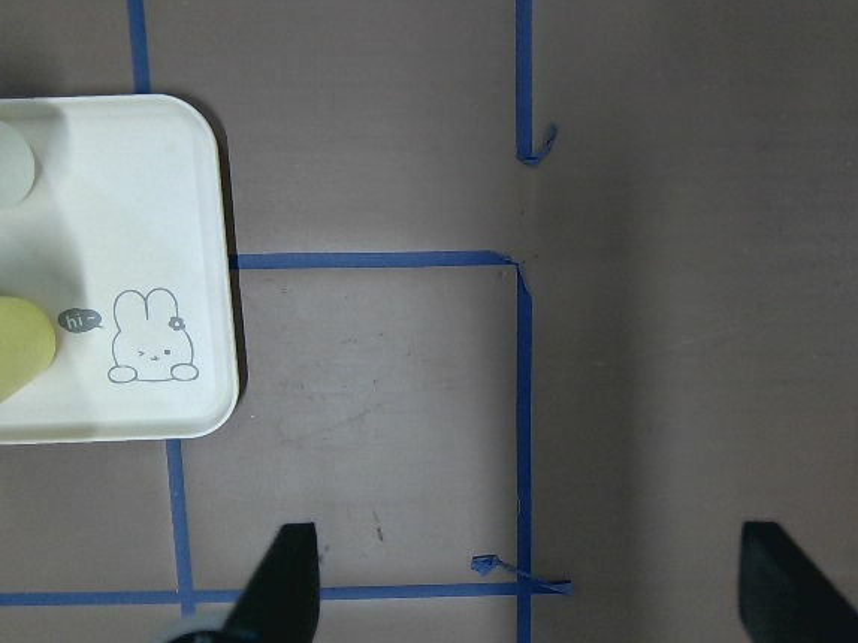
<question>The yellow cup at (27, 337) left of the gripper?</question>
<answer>yes</answer>
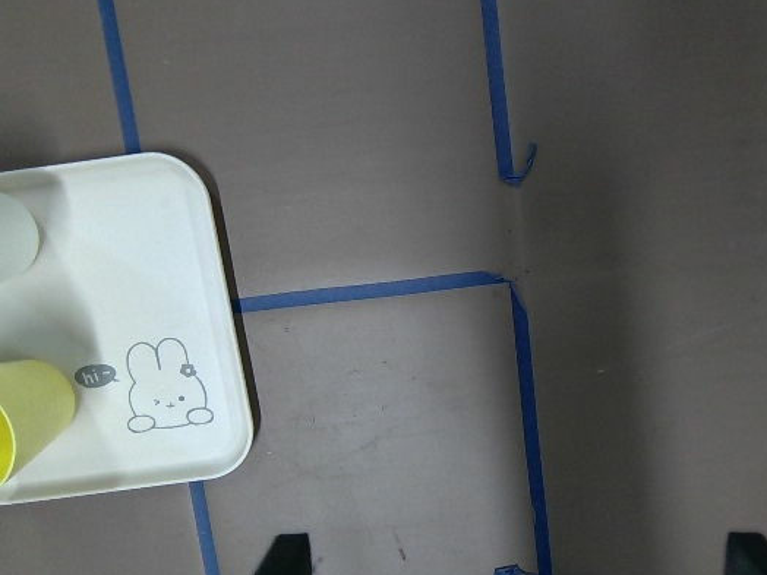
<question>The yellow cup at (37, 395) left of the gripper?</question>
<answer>yes</answer>
